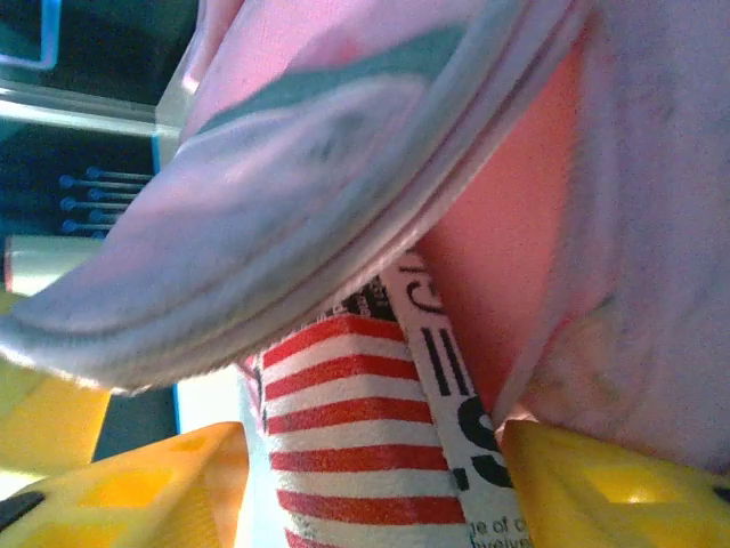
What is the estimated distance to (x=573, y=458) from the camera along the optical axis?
72 millimetres

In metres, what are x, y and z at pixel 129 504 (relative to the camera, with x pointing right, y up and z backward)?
(-0.039, -0.037, -0.073)

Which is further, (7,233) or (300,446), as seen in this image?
(7,233)

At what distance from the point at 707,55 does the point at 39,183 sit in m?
0.846

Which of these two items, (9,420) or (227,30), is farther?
(227,30)

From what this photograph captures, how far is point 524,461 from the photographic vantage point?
0.081 meters

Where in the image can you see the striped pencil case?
(342,424)

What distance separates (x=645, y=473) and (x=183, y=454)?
0.075 metres

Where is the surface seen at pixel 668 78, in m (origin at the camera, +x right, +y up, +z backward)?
(0.051, 0.034, -0.075)

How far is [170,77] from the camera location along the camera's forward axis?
0.699 meters

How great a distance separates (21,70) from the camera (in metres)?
0.648

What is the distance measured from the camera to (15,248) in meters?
0.498

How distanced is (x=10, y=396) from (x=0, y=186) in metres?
0.751

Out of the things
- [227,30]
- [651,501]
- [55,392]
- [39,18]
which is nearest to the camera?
[651,501]

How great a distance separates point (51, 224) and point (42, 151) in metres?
0.118

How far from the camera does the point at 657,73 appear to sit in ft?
0.249

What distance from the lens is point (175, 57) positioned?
652mm

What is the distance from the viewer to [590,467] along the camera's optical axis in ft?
0.229
